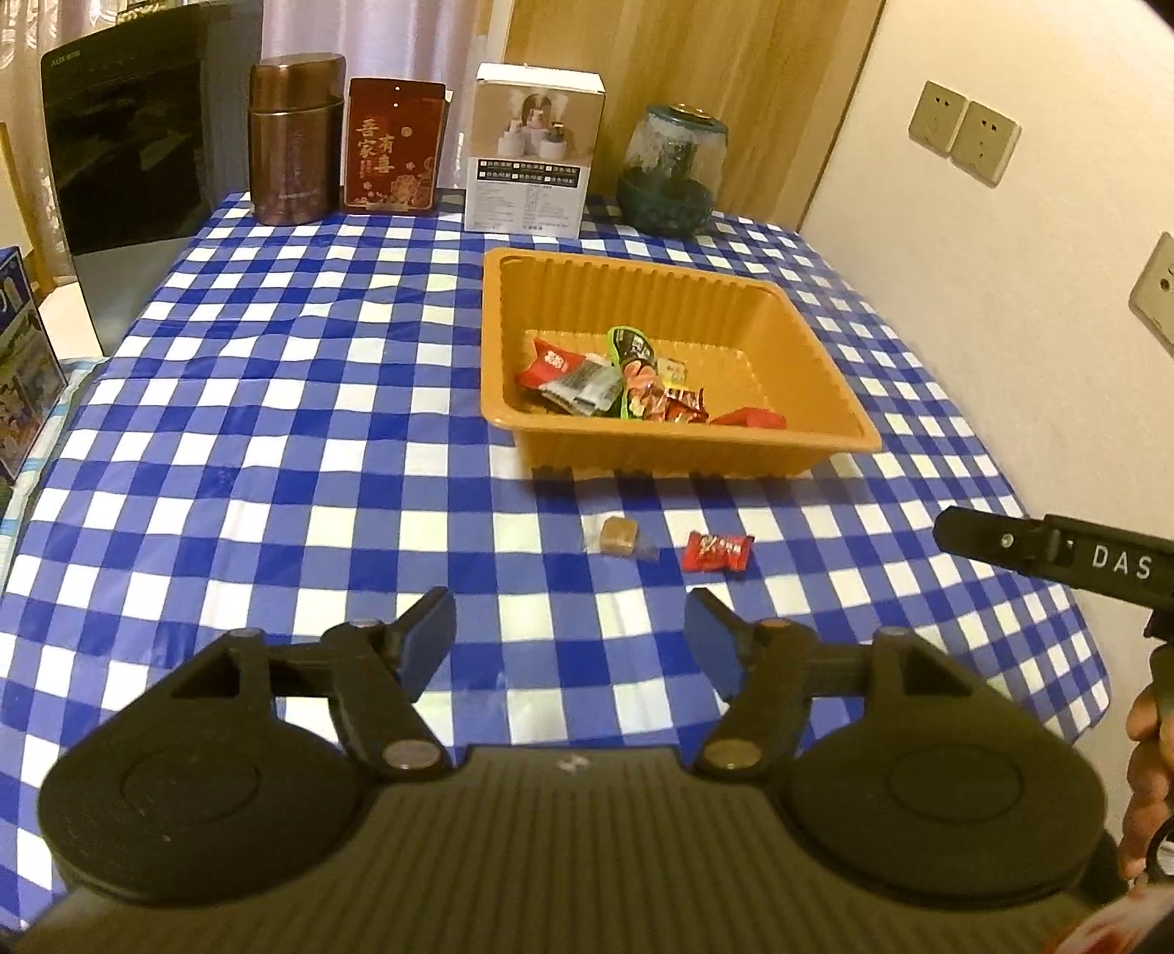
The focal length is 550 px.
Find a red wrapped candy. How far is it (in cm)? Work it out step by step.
Location: (720, 551)
Opposite edges: (682, 551), (751, 556)
Span in the image = √((751 - 682)² + (556 - 551)²) = 69 px
Real span ≈ 4.2 cm
Depth = focal length × real span / span in the image = 550 × 4.2 / 69 = 33.5 cm
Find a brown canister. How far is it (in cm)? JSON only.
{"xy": [296, 139], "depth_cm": 45.2}
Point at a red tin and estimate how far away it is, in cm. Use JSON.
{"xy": [396, 147], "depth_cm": 50.4}
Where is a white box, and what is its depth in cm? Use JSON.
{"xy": [535, 150], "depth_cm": 50.6}
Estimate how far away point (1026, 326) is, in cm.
41.7
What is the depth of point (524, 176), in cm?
52.9
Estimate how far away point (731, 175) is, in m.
0.698
